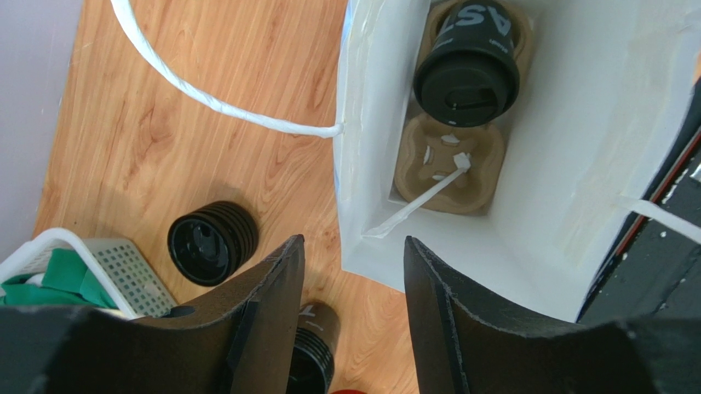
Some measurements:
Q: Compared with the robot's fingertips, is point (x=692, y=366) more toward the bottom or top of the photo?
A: Bottom.
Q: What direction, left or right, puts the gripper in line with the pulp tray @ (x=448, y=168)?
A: Right.
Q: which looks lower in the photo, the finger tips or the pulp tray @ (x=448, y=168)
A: The finger tips.
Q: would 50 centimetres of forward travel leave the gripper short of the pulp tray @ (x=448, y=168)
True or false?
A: False.
